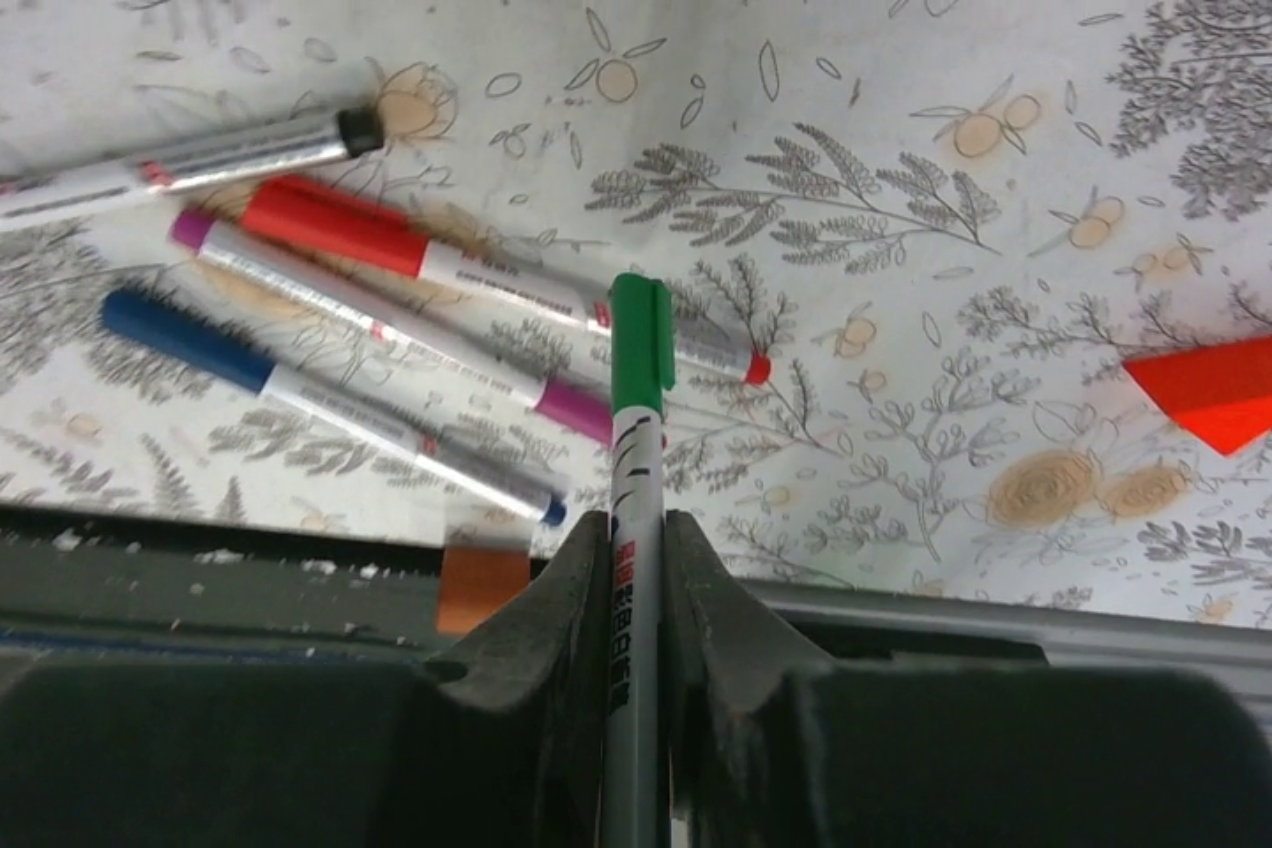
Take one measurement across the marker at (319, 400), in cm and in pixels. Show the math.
Real size ≈ 14.1 cm
Endpoints: (104, 302), (563, 512)
Apparent size = √((563 - 104)² + (512 - 302)²) = 505 px
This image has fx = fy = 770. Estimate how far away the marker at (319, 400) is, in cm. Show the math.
Depth = focal length × real size / apparent size = 770 × 14.1 / 505 = 21.5 cm
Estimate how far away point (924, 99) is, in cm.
17.9
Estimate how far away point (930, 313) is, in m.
0.22
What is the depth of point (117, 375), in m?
0.22
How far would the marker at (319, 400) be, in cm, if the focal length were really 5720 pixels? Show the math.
Depth = focal length × real size / apparent size = 5720 × 14.1 / 505 = 159.7 cm
